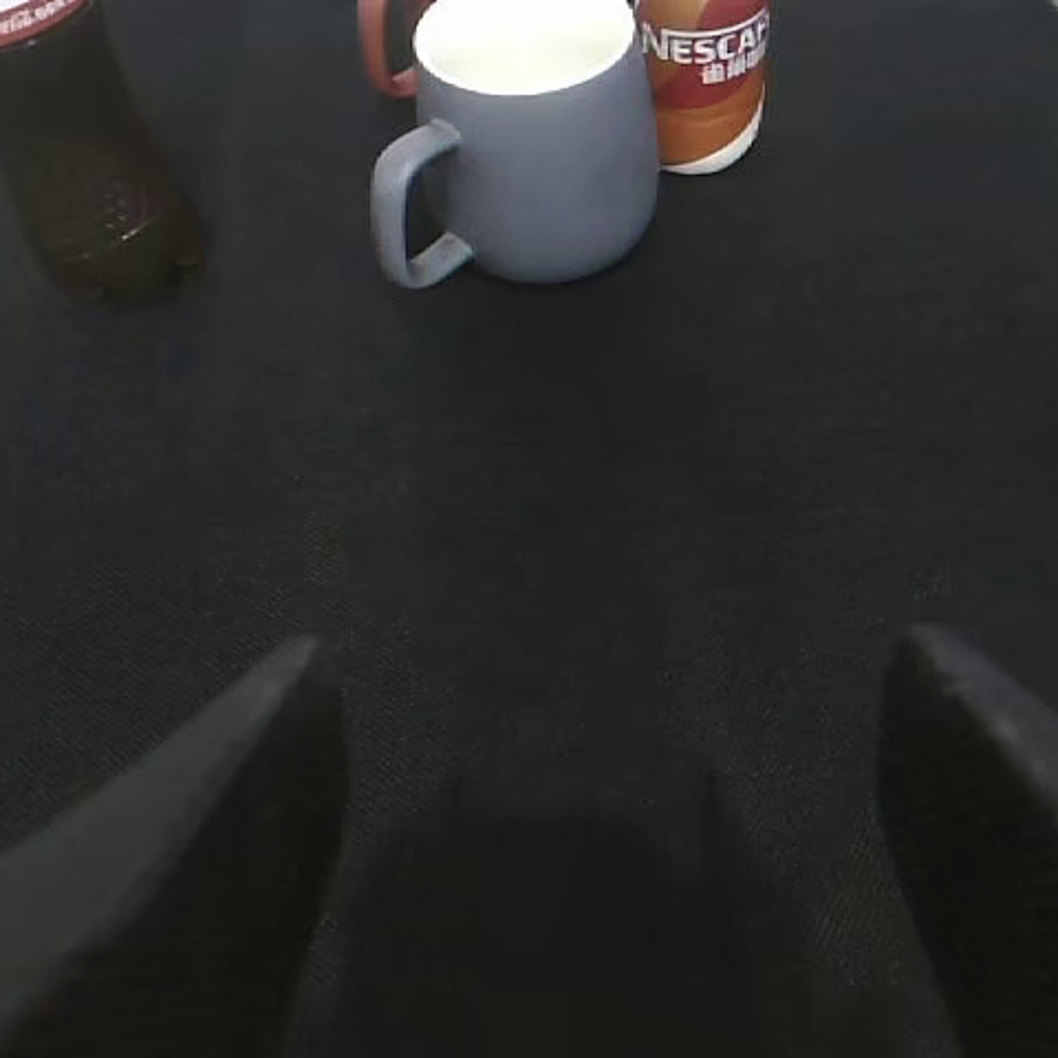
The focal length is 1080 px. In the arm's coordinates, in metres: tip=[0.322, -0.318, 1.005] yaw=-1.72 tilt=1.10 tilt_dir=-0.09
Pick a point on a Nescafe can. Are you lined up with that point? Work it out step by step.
Nescafe can: at (706, 78)
Going straight down, the gripper lands at: (675, 987)
Gap right in the picture ≈ 0.024 m
Gap up in the picture ≈ 0.249 m
Picture right, in the arm's axes = (cos(yaw), sin(yaw)) = (cos(-1.72), sin(-1.72)) = (-0.149, -0.989)
Picture up, in the arm's axes = (-sin(yaw), cos(yaw)) = (0.989, -0.149)
Move = gap right × picture right + gap up × picture up = 0.024 × (-0.149, -0.989) + 0.249 × (0.989, -0.149) = (0.243, -0.061) m
New position = tip + move = (0.322, -0.318) + (0.243, -0.061) = (0.565, -0.379) m
Distance to move = √(0.243² + (-0.061)²) = 0.251 m
Lined up (within 0.02 m)? 0.251 ≥ 0.02, so no
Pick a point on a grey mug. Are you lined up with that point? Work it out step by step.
Grey mug: at (523, 144)
Going straight down, the gripper lands at: (675, 987)
Gap right in the picture ≈ -0.028 m
Gap up in the picture ≈ 0.199 m
Picture right, in the arm's axes = (cos(yaw), sin(yaw)) = (cos(-1.72), sin(-1.72)) = (-0.149, -0.989)
Picture up, in the arm's axes = (-sin(yaw), cos(yaw)) = (0.989, -0.149)
Move = gap right × picture right + gap up × picture up = -0.028 × (-0.149, -0.989) + 0.199 × (0.989, -0.149) = (0.201, -0.002) m
New position = tip + move = (0.322, -0.318) + (0.201, -0.002) = (0.523, -0.320) m
Distance to move = √(0.201² + (-0.002)²) = 0.201 m
Lined up (within 0.02 m)? 0.201 ≥ 0.02, so no
